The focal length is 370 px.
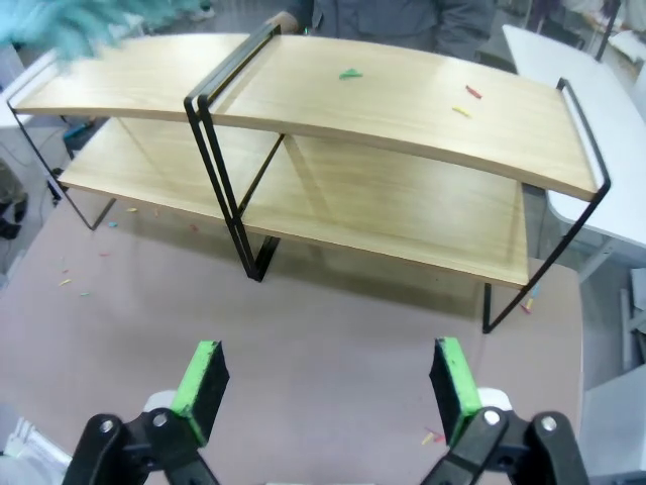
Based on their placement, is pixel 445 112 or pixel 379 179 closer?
pixel 445 112

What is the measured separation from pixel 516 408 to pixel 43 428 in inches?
31.94

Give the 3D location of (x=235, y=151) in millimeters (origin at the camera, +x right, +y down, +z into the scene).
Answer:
(-143, -162, 571)

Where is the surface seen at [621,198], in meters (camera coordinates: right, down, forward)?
(0.792, -0.137, 0.730)

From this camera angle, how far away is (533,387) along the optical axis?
1.635 feet

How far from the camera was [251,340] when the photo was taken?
1.845ft

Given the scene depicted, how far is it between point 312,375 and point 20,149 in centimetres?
276.2

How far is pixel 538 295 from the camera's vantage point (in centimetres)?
58.5

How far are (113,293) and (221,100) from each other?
45.9cm

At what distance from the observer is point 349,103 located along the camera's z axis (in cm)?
33.7

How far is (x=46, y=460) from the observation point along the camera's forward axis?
53.6 centimetres

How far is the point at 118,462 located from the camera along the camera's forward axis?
0.237 ft

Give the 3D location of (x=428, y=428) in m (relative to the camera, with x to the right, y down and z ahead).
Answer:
(0.155, 0.263, 0.478)

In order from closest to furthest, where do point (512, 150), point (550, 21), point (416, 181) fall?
1. point (512, 150)
2. point (416, 181)
3. point (550, 21)

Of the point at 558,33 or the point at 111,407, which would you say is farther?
the point at 558,33

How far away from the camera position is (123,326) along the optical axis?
1.876 feet

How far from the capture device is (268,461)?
46.0 centimetres

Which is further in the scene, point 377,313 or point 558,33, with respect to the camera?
point 558,33

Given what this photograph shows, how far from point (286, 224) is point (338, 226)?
7.0 cm

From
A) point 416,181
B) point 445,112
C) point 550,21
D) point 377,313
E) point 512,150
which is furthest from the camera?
point 550,21

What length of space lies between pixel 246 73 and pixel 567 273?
662mm

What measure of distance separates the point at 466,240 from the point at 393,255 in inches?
4.17

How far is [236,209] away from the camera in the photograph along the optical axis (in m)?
0.459
